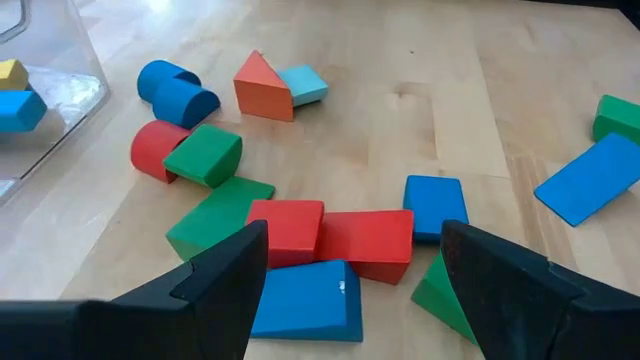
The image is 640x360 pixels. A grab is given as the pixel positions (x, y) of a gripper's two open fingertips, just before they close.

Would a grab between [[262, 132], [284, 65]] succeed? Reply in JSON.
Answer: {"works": true}

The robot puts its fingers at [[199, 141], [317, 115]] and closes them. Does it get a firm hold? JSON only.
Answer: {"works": false, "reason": "slips"}

